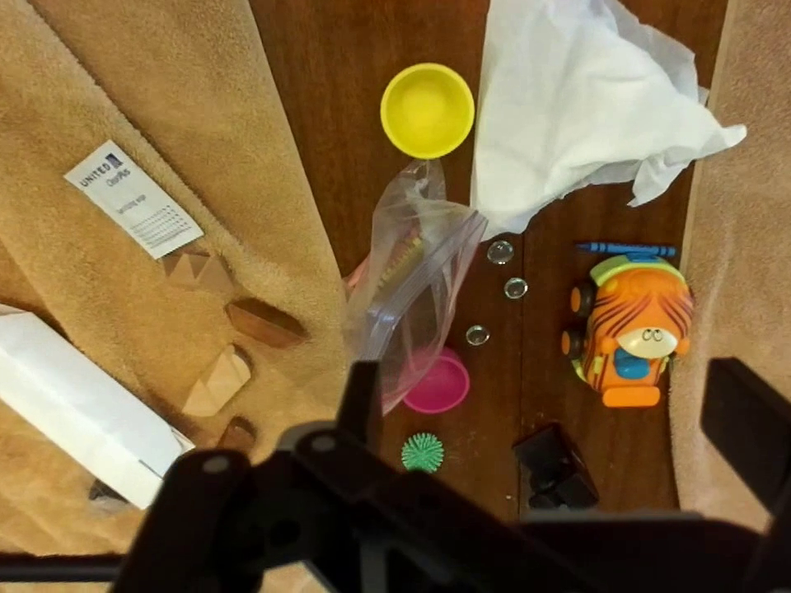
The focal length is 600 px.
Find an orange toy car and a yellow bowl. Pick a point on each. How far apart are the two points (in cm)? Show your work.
Orange toy car: at (635, 301), depth ≈ 45.7 cm
Yellow bowl: at (426, 101), depth ≈ 39.8 cm
Gap across the image ≈ 20.6 cm
Depth gap = 45.7 − 39.8 = 5.9 cm
Distance = √(gap across the image² + depth gap²) = √(20.6² + 5.9²) = 21.4 cm
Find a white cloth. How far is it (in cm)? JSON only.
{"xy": [595, 116], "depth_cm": 41.3}
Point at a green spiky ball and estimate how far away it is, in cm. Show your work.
Pixel: (423, 447)
Edges: (401, 453), (443, 453)
Apparent size = 443 − 401 = 42 px
True size ≈ 3.9 cm
Depth = focal length × true size / apparent size = 600 × 3.9 / 42 = 55.7 cm
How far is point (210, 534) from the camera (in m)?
0.09
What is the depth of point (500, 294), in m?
0.50
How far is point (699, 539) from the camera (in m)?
0.09
